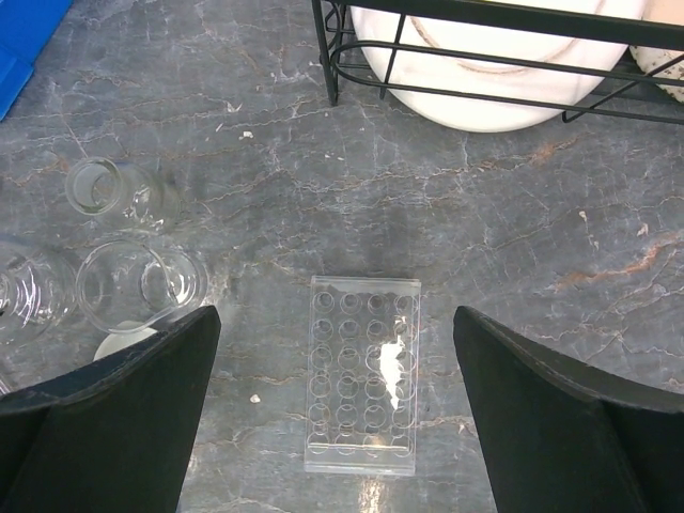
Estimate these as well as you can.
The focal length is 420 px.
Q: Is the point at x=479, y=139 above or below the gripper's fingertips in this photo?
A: above
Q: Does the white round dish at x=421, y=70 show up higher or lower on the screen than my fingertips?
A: higher
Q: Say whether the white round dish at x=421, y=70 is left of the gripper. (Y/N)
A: N
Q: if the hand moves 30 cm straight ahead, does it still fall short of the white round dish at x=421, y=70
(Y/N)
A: N
